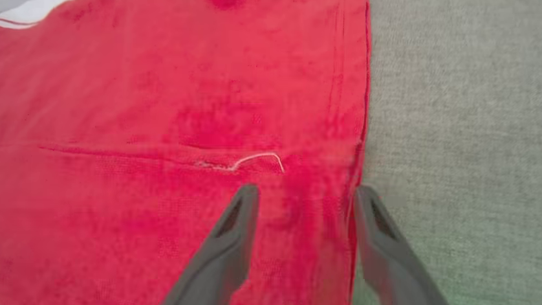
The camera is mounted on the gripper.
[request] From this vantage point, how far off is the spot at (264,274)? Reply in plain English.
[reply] Its depth is about 12.2 centimetres.
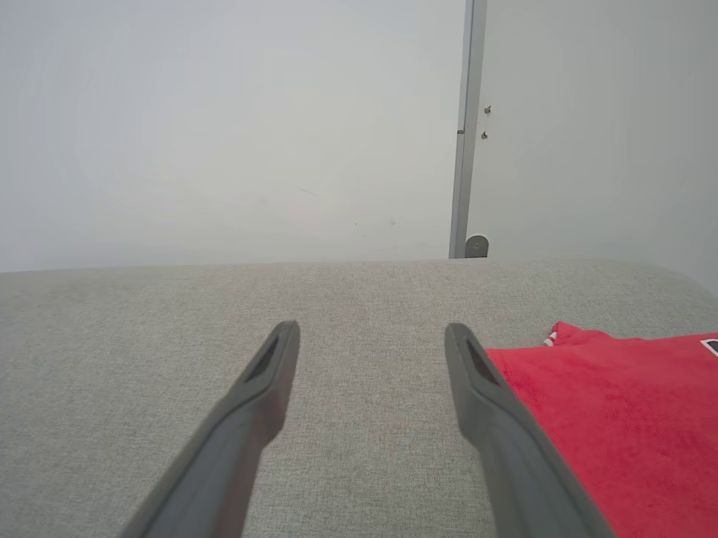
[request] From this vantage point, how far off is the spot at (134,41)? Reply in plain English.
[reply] Its depth is about 52.5 centimetres.
